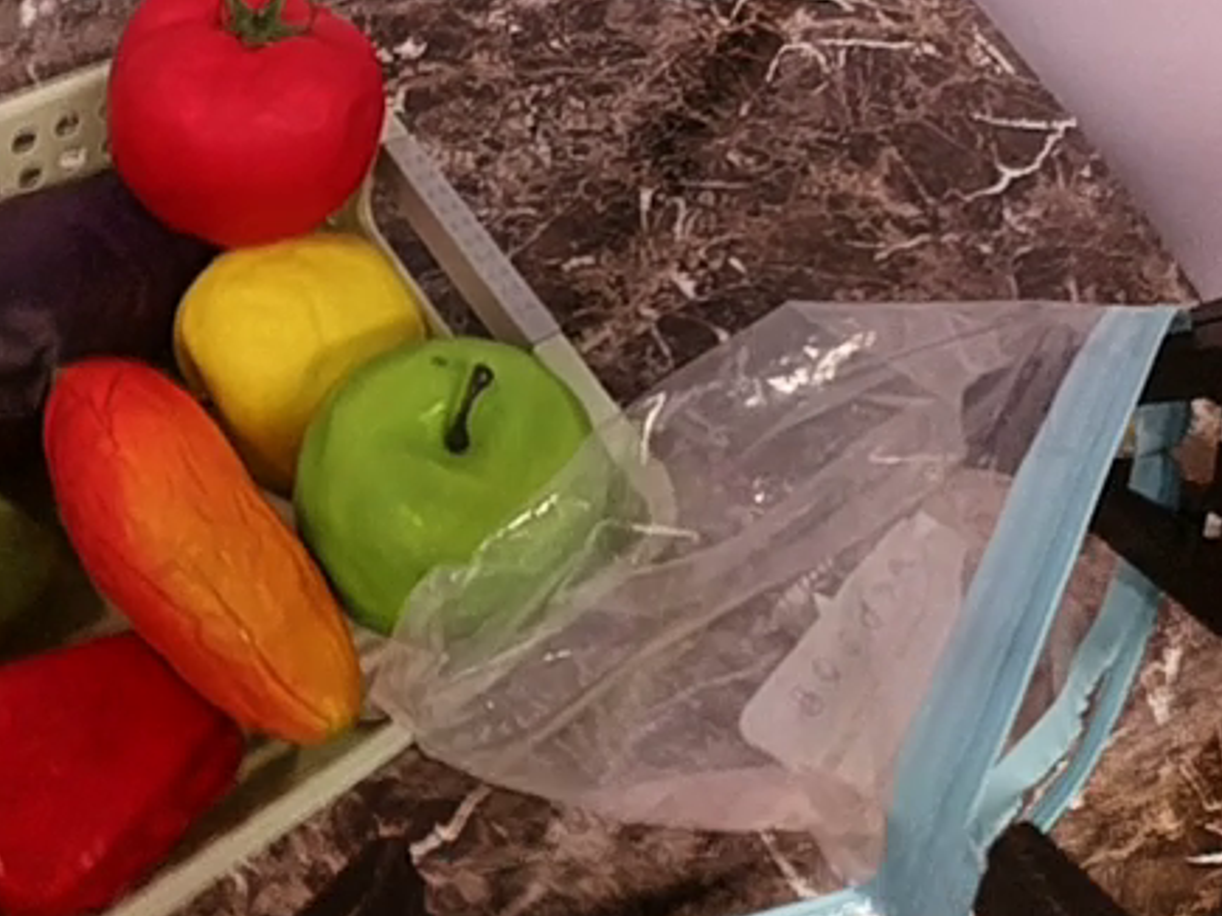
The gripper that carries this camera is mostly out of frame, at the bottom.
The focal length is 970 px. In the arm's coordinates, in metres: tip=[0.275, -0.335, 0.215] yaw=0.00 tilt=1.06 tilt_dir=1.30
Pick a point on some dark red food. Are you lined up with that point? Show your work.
Dark red food: pixel (242, 85)
Spot straight below the gripper: (410, 899)
Gap right in the image ≈ -0.087 m
Gap up in the image ≈ 0.171 m
Image right, in the arm's axes = (cos(yaw), sin(yaw)) = (cos(0.00), sin(0.00)) = (1.000, 0.000)
Image up, in the arm's axes = (-sin(yaw), cos(yaw)) = (0.000, 1.000)
Move = gap right × image right + gap up × image up = -0.087 × (1.000, 0.000) + 0.171 × (0.000, 1.000) = (-0.087, 0.171) m
Goal = tip + move = (0.275, -0.335) + (-0.087, 0.171) = (0.188, -0.164) m
Length of the move = √((-0.087)² + 0.171²) = 0.192 m
Lined up (within 0.02 m)? 0.192 ≥ 0.02, so no
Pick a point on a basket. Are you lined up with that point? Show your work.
Basket: pixel (43, 136)
Spot straight below the gripper: (410, 899)
Gap right in the image ≈ -0.153 m
Gap up in the image ≈ 0.185 m
Image right, in the arm's axes = (cos(yaw), sin(yaw)) = (cos(0.00), sin(0.00)) = (1.000, 0.000)
Image up, in the arm's axes = (-sin(yaw), cos(yaw)) = (0.000, 1.000)
Move = gap right × image right + gap up × image up = -0.153 × (1.000, 0.000) + 0.185 × (0.000, 1.000) = (-0.153, 0.185) m
Goal = tip + move = (0.275, -0.335) + (-0.153, 0.185) = (0.122, -0.150) m
Length of the move = √((-0.153)² + 0.185²) = 0.240 m
Lined up (within 0.02 m)? 0.240 ≥ 0.02, so no
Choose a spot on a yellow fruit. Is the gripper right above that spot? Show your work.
Yellow fruit: pixel (279, 318)
Spot straight below the gripper: (410, 899)
Gap right in the image ≈ -0.064 m
Gap up in the image ≈ 0.139 m
Image right, in the arm's axes = (cos(yaw), sin(yaw)) = (cos(0.00), sin(0.00)) = (1.000, 0.000)
Image up, in the arm's axes = (-sin(yaw), cos(yaw)) = (0.000, 1.000)
Move = gap right × image right + gap up × image up = -0.064 × (1.000, 0.000) + 0.139 × (0.000, 1.000) = (-0.064, 0.139) m
Goal = tip + move = (0.275, -0.335) + (-0.064, 0.139) = (0.211, -0.196) m
Length of the move = √((-0.064)² + 0.139²) = 0.153 m
Lined up (within 0.02 m)? 0.153 ≥ 0.02, so no
